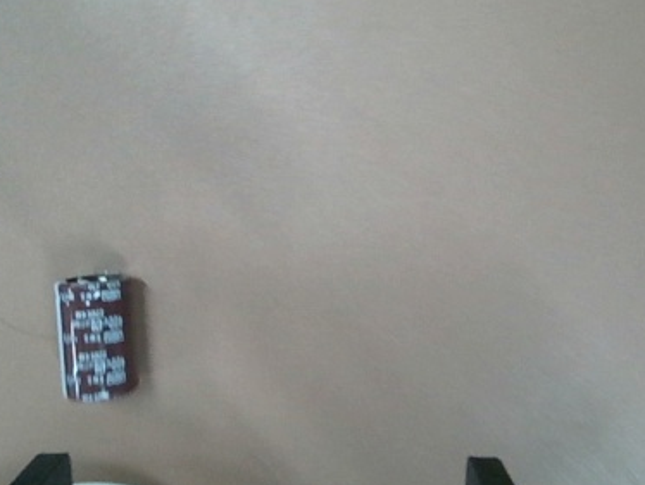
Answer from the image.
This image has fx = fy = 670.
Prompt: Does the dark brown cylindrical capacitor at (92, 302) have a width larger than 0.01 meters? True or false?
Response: true

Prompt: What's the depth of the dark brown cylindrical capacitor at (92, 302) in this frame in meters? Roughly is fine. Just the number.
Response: 0.26

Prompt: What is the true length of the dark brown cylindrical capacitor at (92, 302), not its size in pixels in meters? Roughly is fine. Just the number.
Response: 0.05

